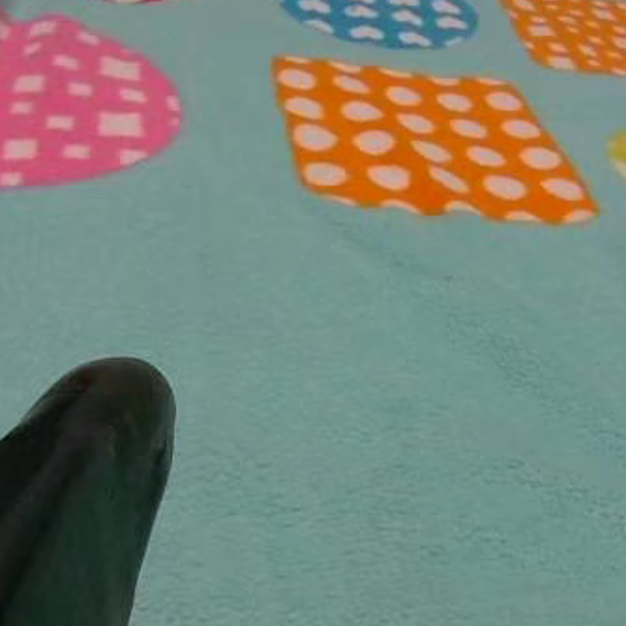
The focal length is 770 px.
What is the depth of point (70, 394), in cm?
8.6
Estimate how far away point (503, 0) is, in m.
0.523
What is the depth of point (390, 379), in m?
0.244
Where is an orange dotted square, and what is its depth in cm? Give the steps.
Location: (432, 145)
Opposite edges: (288, 127), (566, 158)
Span in pixels = sqrt((566 - 288)**2 + (158 - 127)**2) = 280 px
Real span ~ 13.6 cm
Distance = focal length * real span / span in pixels = 770 * 13.6 / 280 = 37.4 cm
